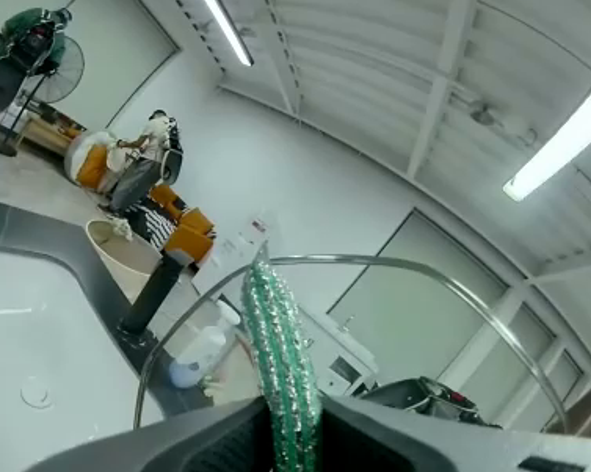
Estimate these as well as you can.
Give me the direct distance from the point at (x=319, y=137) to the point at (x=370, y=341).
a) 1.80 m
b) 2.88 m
b) 2.88 m
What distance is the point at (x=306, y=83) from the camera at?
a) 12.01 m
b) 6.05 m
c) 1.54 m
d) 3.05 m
d) 3.05 m
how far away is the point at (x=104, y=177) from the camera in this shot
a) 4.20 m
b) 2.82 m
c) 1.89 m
b) 2.82 m
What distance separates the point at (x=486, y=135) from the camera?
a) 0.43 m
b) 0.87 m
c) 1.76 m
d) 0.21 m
c) 1.76 m
